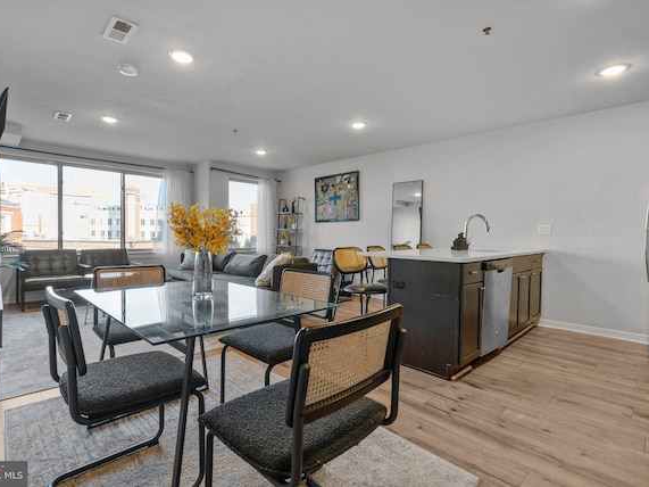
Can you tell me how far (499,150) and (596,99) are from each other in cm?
106

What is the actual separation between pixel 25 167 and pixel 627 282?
779 centimetres

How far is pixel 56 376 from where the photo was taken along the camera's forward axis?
138 centimetres

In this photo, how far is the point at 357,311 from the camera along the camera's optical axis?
4526mm

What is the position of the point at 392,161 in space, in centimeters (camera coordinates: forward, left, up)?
(543, -106, 129)

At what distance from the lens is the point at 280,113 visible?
3809 mm

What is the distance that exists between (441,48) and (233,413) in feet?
8.64

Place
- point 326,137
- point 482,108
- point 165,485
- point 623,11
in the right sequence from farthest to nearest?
point 326,137 > point 482,108 > point 623,11 > point 165,485

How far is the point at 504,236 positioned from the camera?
170 inches

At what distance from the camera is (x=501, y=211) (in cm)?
432

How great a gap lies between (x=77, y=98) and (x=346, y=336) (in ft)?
12.7

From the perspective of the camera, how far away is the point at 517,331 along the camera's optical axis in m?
3.43

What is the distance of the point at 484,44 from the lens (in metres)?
2.43

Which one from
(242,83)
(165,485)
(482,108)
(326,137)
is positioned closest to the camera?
(165,485)

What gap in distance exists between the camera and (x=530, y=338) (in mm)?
3581

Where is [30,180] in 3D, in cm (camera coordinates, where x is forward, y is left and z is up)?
(499, 442, 95)

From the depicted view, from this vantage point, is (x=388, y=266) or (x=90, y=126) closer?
(x=388, y=266)

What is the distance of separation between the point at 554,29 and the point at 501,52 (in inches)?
13.4

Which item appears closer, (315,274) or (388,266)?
(315,274)

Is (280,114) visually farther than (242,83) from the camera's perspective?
Yes

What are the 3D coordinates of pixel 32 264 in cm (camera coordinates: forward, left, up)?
(470, 413, -30)

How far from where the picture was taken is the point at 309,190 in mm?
6716

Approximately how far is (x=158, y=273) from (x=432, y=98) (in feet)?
9.69
